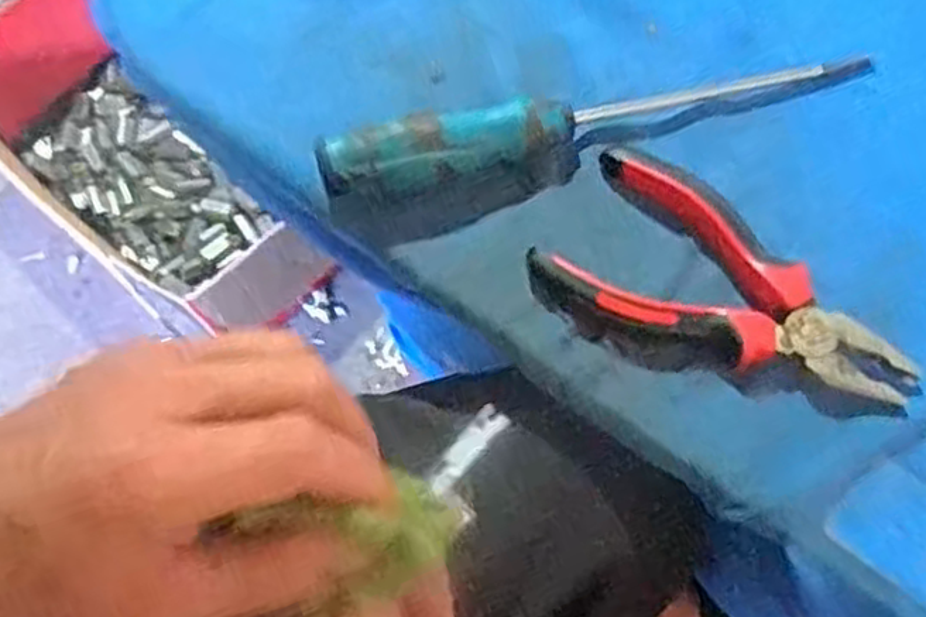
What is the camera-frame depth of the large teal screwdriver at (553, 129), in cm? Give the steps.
Edge pixels: (315, 157), (868, 73)
Physical size parallel to the image plane ~ 23.9 cm
Apparent size = sqrt((868 - 315)**2 + (157 - 73)**2) = 559 px
Focal length ~ 910 px
Distance = focal length * physical size / apparent size = 910 * 23.9 / 559 = 38.9 cm
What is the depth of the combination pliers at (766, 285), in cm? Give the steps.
Edge pixels: (598, 157), (916, 394)
Physical size parallel to the image plane ~ 16.4 cm
Apparent size = sqrt((916 - 598)**2 + (394 - 157)**2) = 397 px
Distance = focal length * physical size / apparent size = 910 * 16.4 / 397 = 37.6 cm
